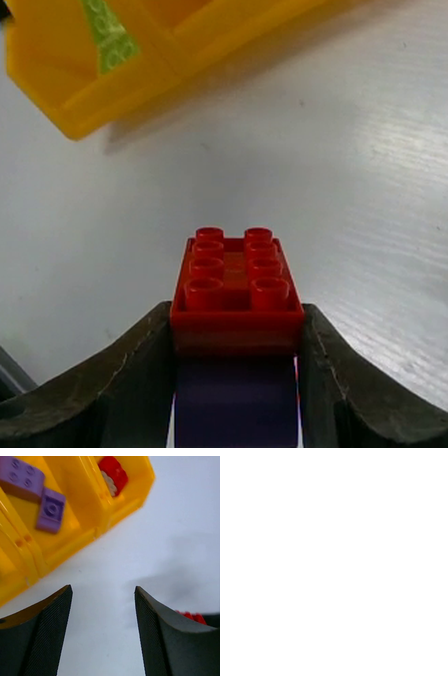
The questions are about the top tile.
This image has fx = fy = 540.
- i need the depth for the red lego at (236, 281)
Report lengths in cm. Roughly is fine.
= 15
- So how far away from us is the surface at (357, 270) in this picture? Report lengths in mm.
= 274
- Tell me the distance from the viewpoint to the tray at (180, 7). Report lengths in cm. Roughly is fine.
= 34
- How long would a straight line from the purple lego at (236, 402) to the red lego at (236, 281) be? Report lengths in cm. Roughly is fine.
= 3
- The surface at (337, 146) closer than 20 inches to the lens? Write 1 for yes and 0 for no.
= 1
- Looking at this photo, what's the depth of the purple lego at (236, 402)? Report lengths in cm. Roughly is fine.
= 13
